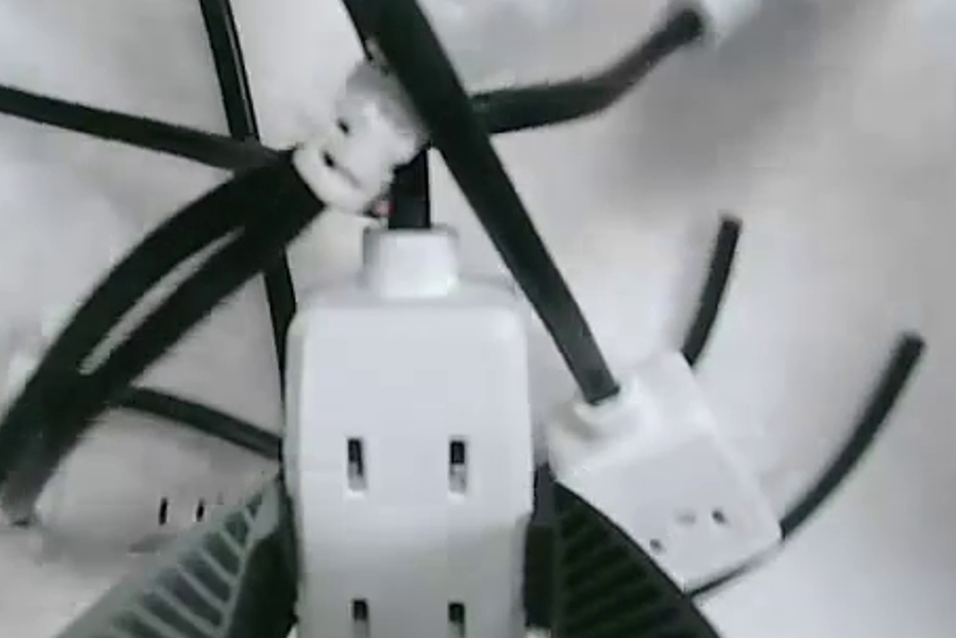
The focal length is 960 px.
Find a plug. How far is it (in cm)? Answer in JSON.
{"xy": [410, 436], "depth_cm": 11.6}
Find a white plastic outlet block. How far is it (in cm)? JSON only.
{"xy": [648, 457], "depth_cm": 17.7}
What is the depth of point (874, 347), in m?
0.17
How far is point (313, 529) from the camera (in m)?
0.12
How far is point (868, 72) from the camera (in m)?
0.16
